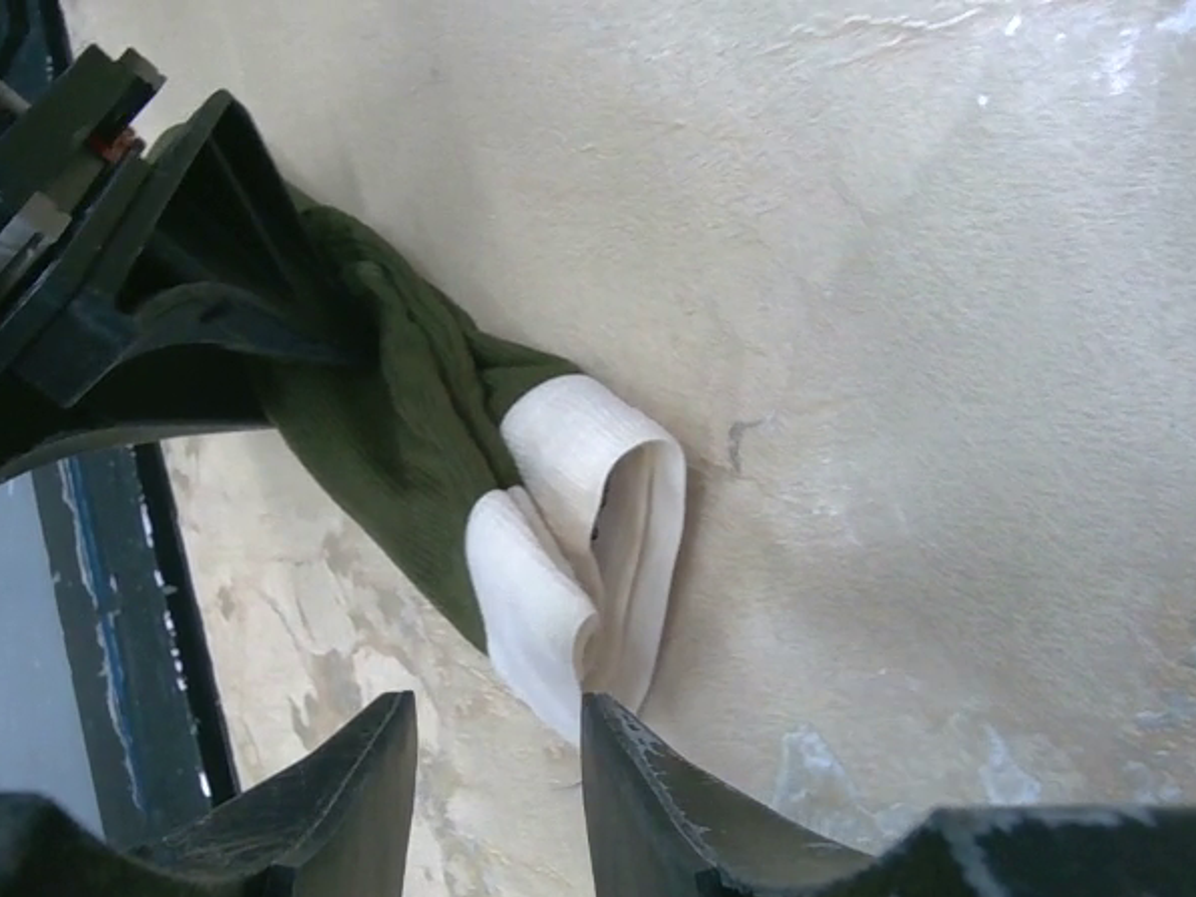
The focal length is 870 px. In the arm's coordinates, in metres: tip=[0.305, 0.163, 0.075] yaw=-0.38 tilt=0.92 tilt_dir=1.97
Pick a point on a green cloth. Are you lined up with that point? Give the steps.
Green cloth: at (388, 426)
Spot straight below the gripper: (701, 622)
Error right in the picture ≈ -0.082 m
Error up in the picture ≈ 0.041 m
Picture right, in the arm's axes = (cos(yaw), sin(yaw)) = (cos(-0.38), sin(-0.38)) = (0.929, -0.371)
Picture up, in the arm's axes = (-sin(yaw), cos(yaw)) = (0.371, 0.929)
Move = error right × picture right + error up × picture up = -0.082 × (0.929, -0.371) + 0.041 × (0.371, 0.929) = (-0.061, 0.069) m
Goal = tip + move = (0.305, 0.163) + (-0.061, 0.069) = (0.244, 0.232) m
Length of the move = √((-0.061)² + 0.069²) = 0.092 m
Lined up (within 0.02 m)? 0.092 ≥ 0.02, so no
